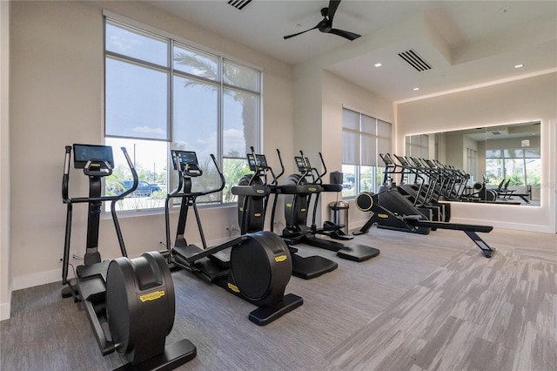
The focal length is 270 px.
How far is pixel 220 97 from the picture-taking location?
16.3ft

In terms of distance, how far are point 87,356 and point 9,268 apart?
63.0 inches

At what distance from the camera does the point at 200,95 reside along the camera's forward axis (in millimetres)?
4691

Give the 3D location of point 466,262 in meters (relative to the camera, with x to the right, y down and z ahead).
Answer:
(2.79, 1.14, 3.94)

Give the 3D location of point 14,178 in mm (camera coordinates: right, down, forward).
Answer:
(-2995, -84, 3021)

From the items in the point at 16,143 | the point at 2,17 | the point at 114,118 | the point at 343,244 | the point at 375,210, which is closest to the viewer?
the point at 2,17

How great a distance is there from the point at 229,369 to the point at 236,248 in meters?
1.08

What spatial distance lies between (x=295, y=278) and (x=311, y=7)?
13.4 ft

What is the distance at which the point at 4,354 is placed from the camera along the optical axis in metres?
1.90

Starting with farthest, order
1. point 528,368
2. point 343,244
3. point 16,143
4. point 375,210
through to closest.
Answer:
1. point 375,210
2. point 343,244
3. point 16,143
4. point 528,368

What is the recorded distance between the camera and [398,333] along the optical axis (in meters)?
2.17

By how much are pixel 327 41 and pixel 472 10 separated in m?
2.41

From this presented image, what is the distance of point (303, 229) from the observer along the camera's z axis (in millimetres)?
4812

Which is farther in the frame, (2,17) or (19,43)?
(19,43)

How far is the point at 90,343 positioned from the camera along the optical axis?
2051mm

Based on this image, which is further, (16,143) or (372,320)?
(16,143)

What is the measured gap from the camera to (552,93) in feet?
19.6

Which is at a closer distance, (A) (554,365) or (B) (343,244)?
(A) (554,365)

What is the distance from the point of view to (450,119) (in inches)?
292

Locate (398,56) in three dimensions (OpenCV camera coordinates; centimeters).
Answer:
(232, -251, 518)

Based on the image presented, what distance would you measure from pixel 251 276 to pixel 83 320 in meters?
1.53

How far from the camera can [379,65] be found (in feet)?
18.5

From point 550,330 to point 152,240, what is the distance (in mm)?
4578
